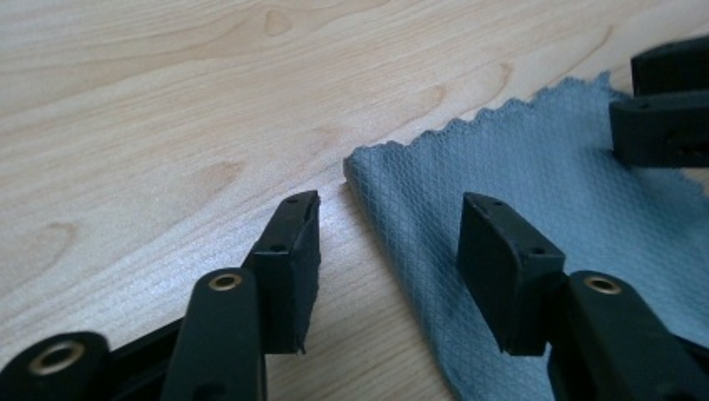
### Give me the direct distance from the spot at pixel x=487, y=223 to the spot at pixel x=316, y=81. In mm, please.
About 90 mm

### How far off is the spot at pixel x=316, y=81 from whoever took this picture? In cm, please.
About 13.9 cm

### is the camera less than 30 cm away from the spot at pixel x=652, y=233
Yes

